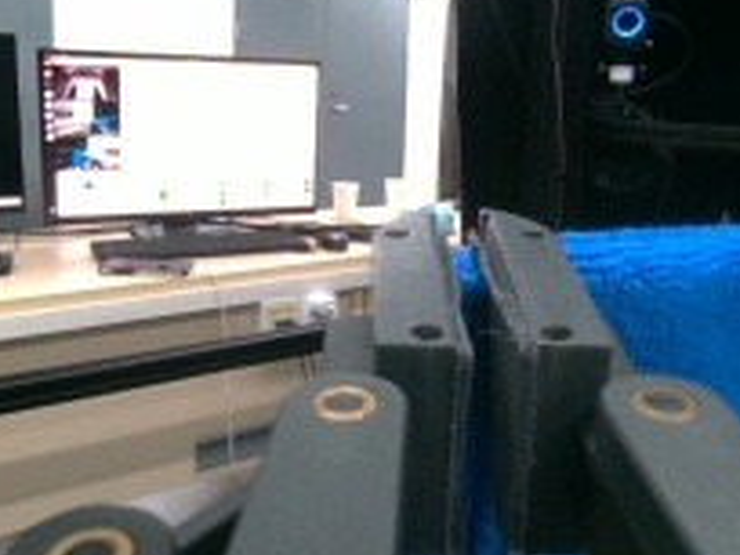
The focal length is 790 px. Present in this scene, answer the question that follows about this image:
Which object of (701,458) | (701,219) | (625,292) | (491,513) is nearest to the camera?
(701,458)

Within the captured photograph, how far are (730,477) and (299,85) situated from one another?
179.1 cm

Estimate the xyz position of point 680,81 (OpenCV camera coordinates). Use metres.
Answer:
(0.546, -0.345, 1.362)

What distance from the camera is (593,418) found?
0.077 metres

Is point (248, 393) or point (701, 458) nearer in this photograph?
point (701, 458)

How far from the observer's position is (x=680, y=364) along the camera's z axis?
0.143 meters

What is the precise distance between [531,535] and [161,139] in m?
1.687

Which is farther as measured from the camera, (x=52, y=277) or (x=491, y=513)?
(x=52, y=277)

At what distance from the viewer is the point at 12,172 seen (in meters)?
1.570

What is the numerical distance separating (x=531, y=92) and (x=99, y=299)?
83.2cm

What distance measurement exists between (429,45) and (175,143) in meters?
3.366

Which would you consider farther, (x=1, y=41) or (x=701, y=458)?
(x=1, y=41)

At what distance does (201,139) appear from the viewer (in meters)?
1.709

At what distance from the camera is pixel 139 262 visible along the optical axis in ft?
4.873

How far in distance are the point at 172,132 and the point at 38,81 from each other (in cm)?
28.1

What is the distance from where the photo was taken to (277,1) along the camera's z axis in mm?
4148

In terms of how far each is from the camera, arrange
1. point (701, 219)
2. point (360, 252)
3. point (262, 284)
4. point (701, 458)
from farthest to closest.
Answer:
1. point (360, 252)
2. point (262, 284)
3. point (701, 219)
4. point (701, 458)

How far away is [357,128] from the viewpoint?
4.708 metres

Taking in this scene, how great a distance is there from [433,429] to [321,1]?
450.9 cm

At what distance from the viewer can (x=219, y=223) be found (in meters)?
1.788

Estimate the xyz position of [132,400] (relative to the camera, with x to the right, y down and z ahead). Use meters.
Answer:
(-0.424, 0.219, 1.423)

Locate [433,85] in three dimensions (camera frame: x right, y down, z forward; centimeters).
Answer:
(39.5, -119.7, 484.1)

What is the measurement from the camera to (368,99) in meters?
4.667
